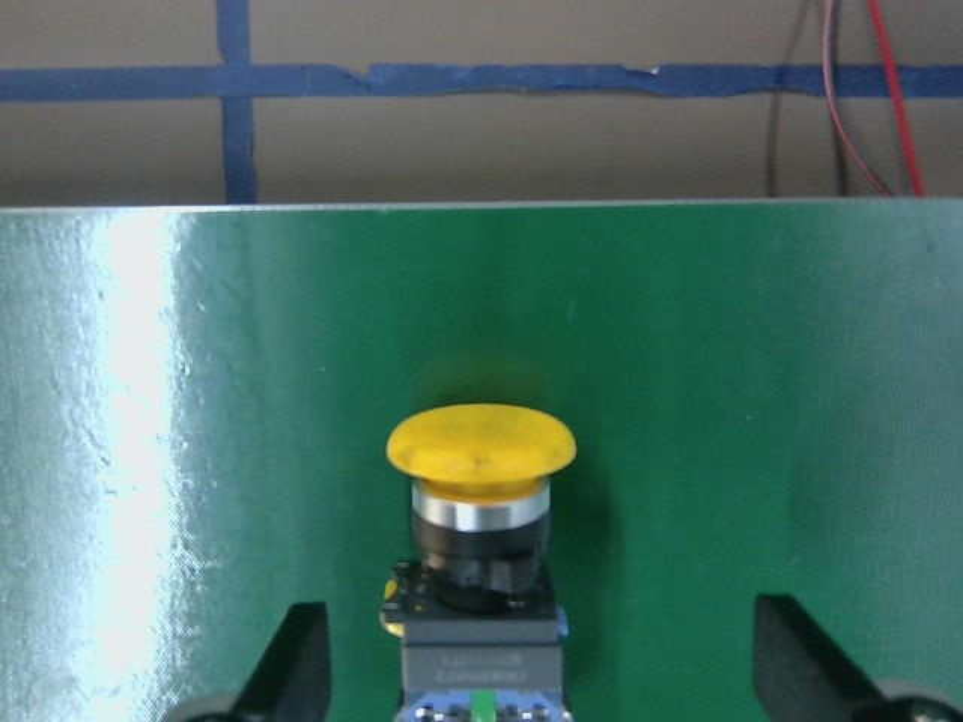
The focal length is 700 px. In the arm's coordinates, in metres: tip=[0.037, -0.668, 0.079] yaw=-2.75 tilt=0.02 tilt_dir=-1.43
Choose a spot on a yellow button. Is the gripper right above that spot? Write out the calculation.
Yellow button: at (473, 452)
Spot straight below the gripper: (536, 612)
Error right in the picture: about -0.013 m
Error up in the picture: about 0.040 m
Picture right, in the arm's axes = (cos(yaw), sin(yaw)) = (cos(-2.75), sin(-2.75)) = (-0.924, -0.382)
Picture up, in the arm's axes = (-sin(yaw), cos(yaw)) = (0.382, -0.924)
Move = error right * picture right + error up * picture up = -0.013 * (-0.924, -0.382) + 0.040 * (0.382, -0.924) = (0.027, -0.032) m
Goal = tip + move = (0.037, -0.668) + (0.027, -0.032) = (0.064, -0.700) m
Length of the move = sqrt(0.027^2 + (-0.032)^2) = 0.042 m
Lined up (within 0.02 m)? 0.042 >= 0.02, so no
